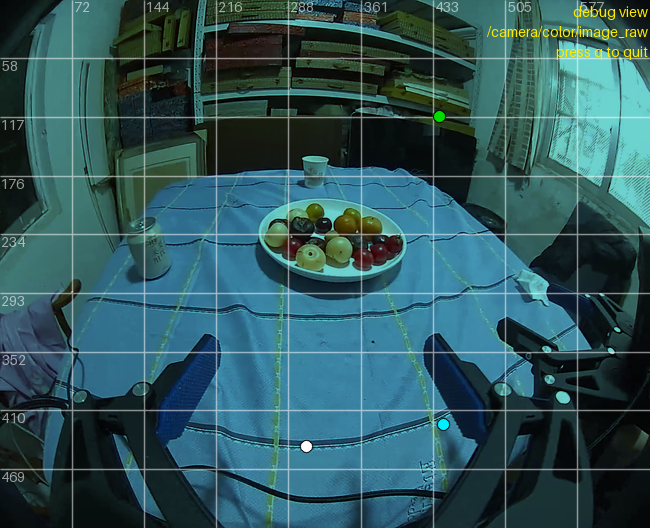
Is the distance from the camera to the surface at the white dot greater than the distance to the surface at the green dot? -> Nope.
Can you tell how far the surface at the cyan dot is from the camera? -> 0.197 metres.
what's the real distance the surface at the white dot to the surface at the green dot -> 1.950 metres.
